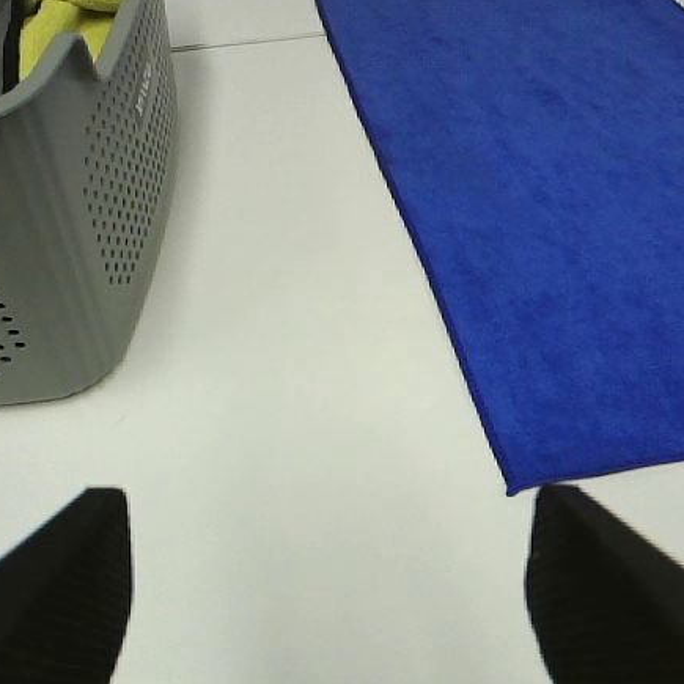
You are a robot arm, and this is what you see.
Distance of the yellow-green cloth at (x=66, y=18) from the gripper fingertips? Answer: 43.6 cm
